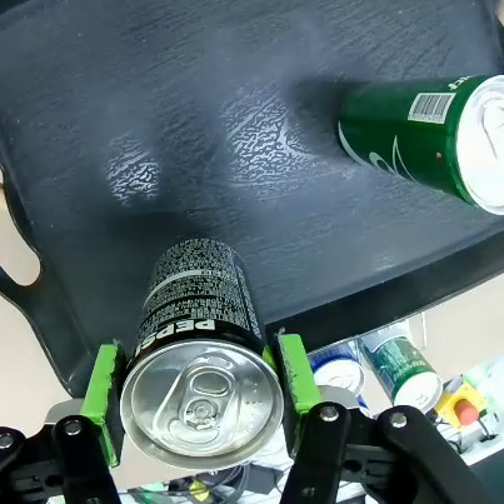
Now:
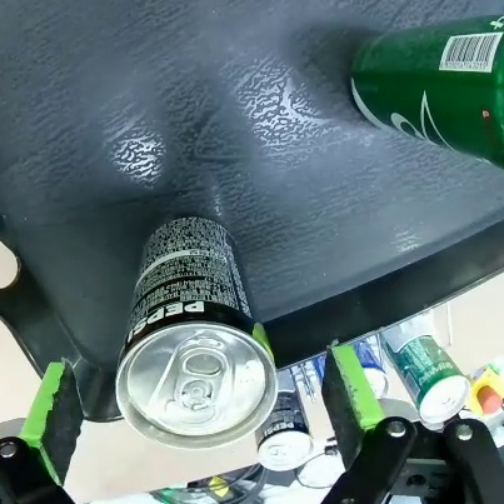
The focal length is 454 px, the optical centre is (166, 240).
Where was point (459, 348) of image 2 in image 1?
[435, 355]
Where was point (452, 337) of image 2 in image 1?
[426, 341]
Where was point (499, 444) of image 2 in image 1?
[476, 458]
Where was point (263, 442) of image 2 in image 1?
hidden
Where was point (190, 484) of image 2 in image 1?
[171, 487]
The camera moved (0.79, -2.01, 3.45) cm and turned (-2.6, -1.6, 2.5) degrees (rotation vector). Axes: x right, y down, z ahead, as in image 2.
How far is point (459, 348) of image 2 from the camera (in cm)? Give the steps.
Same point in image 1: (435, 355)
Lens distortion: too large to triangulate
Estimated depth ~ 46.3 cm
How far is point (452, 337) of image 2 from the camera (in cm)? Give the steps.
Same point in image 1: (426, 341)
Lens distortion: too large to triangulate
Estimated depth ~ 45.8 cm
